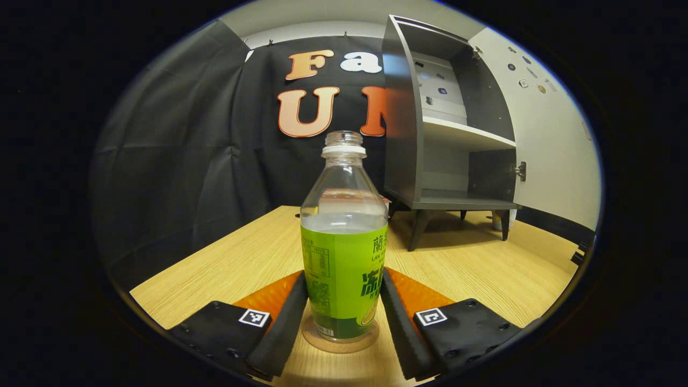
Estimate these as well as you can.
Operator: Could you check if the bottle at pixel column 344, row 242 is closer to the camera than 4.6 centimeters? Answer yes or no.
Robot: no
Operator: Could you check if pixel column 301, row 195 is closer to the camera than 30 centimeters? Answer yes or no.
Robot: no
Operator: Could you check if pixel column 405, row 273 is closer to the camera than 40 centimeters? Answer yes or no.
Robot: yes
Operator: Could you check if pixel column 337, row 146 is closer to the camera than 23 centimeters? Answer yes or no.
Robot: yes
